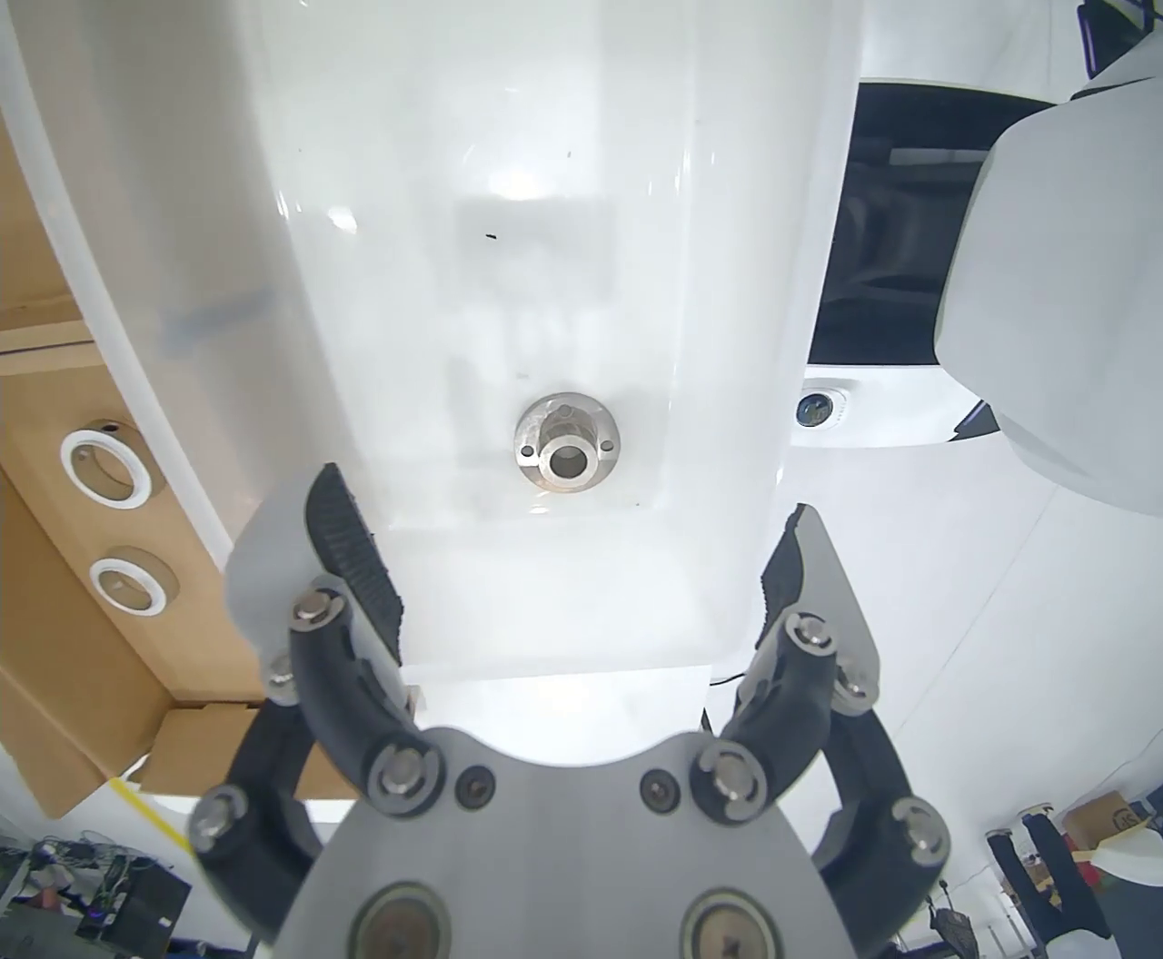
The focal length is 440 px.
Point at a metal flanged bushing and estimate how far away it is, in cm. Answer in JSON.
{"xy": [567, 444], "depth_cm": 21.0}
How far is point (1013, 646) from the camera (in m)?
1.601
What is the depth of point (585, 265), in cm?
19.2
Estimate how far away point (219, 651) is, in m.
0.311
